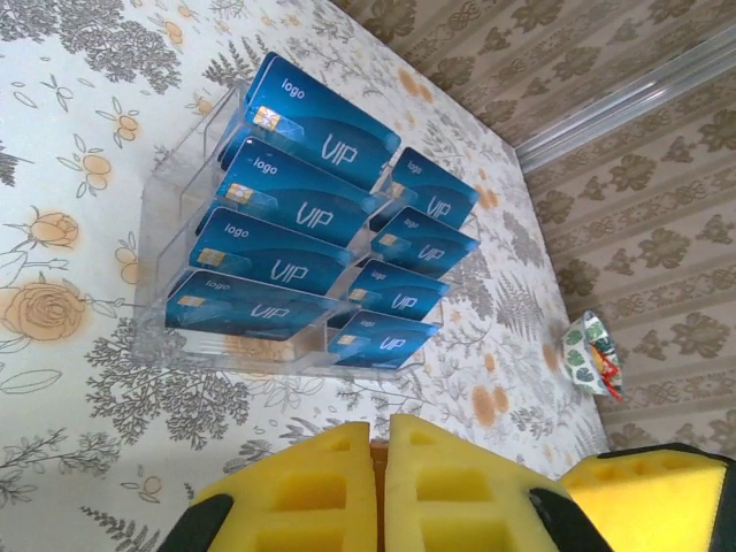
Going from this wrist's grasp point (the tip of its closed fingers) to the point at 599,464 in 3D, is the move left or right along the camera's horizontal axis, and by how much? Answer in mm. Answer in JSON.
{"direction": "right", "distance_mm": 82}

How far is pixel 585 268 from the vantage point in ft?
2.53

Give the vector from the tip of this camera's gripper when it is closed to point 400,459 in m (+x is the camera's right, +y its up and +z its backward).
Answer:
(0.003, 0.005, 0.022)

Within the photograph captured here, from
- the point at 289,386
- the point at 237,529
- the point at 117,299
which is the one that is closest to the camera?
the point at 237,529

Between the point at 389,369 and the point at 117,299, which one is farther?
the point at 389,369

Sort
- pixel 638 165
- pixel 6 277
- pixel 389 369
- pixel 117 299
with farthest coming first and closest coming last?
pixel 638 165 → pixel 389 369 → pixel 117 299 → pixel 6 277

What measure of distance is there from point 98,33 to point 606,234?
751 mm

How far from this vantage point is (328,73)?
43.8 cm

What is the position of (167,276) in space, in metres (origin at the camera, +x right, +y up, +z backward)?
(-0.106, 0.000, -0.231)

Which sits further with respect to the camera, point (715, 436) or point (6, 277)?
point (715, 436)

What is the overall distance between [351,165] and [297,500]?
0.19 meters

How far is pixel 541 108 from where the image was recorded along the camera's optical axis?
76.1cm

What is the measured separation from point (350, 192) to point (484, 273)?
345 millimetres

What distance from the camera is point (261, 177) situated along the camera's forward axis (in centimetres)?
20.6

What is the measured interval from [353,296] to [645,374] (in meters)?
0.61

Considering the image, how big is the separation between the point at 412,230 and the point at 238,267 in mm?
113

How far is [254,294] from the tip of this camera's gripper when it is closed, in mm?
145

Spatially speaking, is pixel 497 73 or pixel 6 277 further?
pixel 497 73

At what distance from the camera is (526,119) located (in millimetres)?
782

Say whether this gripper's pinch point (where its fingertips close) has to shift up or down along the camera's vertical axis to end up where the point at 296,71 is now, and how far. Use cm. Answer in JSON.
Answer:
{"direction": "up", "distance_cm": 12.5}

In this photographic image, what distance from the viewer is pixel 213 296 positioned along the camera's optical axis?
215mm

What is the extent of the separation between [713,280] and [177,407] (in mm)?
730

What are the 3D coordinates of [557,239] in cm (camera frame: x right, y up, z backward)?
(33.8, 6.7, -81.4)

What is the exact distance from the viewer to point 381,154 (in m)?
0.25

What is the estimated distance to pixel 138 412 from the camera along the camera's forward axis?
207 mm

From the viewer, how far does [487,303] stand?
523 millimetres

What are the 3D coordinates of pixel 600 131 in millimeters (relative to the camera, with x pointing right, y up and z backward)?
(402, 255, -781)
